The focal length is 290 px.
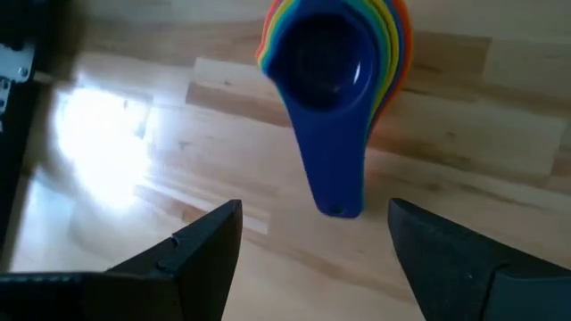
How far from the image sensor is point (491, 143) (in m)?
0.18

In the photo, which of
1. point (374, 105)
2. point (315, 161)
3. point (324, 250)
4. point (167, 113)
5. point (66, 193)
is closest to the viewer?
point (374, 105)

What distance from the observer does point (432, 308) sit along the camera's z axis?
3.16 inches

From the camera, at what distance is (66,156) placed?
1.068 ft

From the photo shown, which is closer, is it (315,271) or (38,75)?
(315,271)

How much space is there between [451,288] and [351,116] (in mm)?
95

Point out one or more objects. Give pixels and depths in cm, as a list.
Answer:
- nested measuring cups (339, 53): 14.8 cm

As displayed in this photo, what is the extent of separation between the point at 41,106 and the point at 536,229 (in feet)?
1.62

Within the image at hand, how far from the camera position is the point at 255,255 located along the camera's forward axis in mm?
237

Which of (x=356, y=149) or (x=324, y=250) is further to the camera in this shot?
(x=324, y=250)

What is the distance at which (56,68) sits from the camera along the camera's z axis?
340 mm

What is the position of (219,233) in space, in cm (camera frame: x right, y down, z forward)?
(-1.9, 1.9, 7.8)

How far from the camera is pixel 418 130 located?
200 millimetres

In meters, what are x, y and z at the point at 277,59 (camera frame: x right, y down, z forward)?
(-0.007, -0.054, 0.153)

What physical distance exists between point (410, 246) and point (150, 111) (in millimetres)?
274

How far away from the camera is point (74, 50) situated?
0.33 metres

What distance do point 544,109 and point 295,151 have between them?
16.3cm

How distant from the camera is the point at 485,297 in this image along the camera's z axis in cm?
6.1
